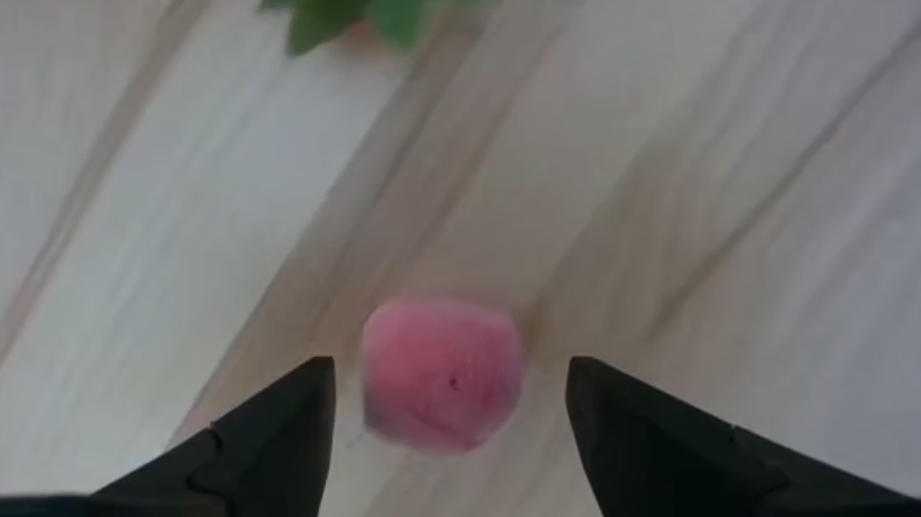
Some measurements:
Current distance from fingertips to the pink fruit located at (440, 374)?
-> 8 millimeters
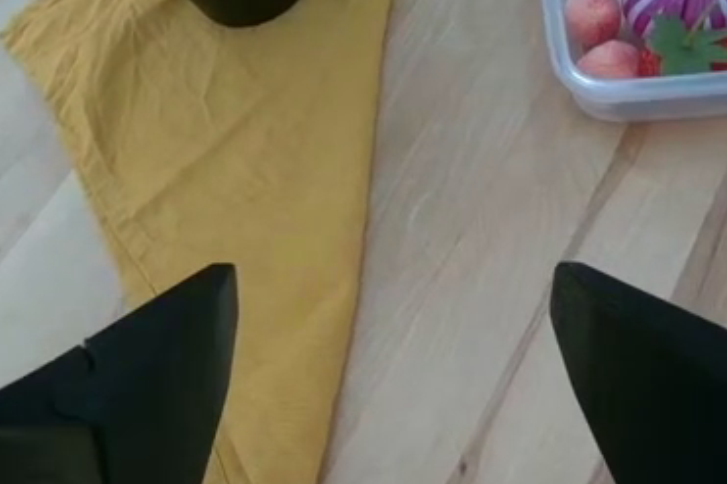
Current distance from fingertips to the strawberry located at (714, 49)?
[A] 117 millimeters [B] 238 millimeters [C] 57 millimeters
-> B
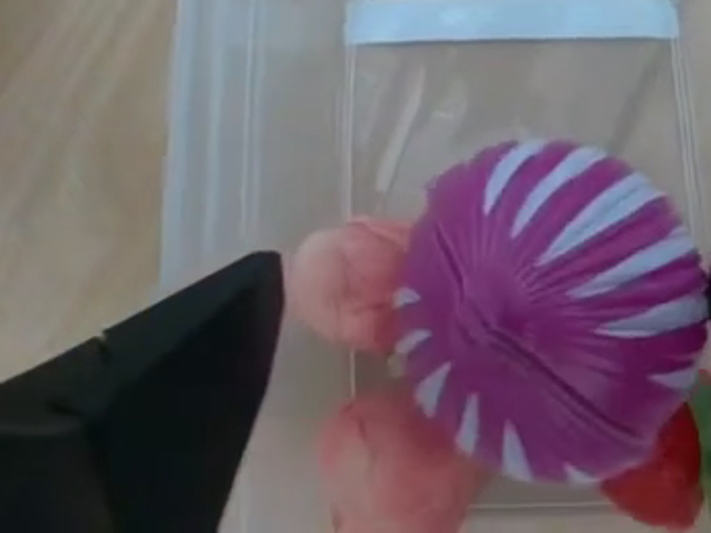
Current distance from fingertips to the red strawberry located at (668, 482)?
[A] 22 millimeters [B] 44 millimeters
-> B
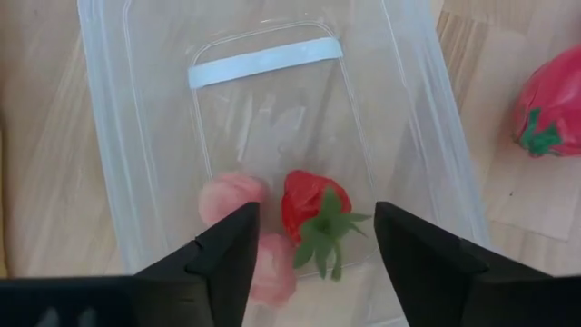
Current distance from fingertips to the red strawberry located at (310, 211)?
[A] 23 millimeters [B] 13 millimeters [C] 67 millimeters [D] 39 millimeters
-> A
